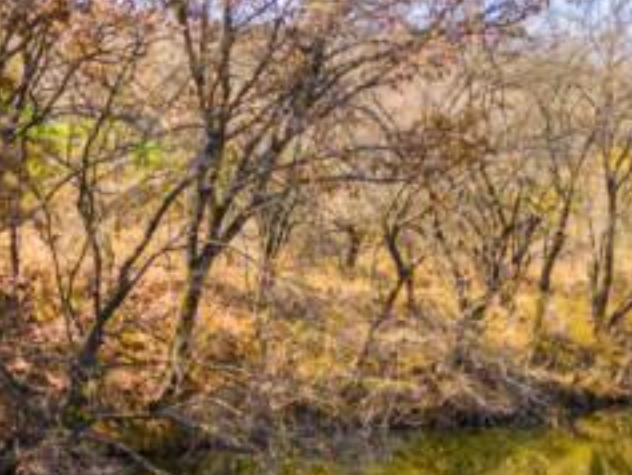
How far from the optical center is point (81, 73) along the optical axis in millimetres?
15661

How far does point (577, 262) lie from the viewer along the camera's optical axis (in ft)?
95.7

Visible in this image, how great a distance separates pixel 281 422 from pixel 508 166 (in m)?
8.84

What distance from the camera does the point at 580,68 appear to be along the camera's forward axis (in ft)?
78.0

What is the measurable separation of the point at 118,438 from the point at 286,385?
2228mm

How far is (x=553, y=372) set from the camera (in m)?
24.8

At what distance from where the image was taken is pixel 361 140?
20.5m

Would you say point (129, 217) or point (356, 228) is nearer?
point (129, 217)

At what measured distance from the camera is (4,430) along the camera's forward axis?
1559cm

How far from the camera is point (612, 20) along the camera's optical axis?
23.8m

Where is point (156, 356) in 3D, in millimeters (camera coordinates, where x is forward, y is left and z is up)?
(18238, 2172, -1614)

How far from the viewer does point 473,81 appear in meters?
21.4

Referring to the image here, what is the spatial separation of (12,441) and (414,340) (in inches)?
296

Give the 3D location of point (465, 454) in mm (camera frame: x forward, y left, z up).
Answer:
(20376, -2188, -3238)

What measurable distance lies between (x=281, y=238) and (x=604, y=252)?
29.4ft

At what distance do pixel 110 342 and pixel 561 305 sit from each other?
37.1 feet

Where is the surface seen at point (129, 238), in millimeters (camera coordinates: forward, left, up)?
(20889, 2901, -11)

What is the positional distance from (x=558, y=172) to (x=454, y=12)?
973 centimetres

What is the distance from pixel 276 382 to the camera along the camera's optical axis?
55.3 ft
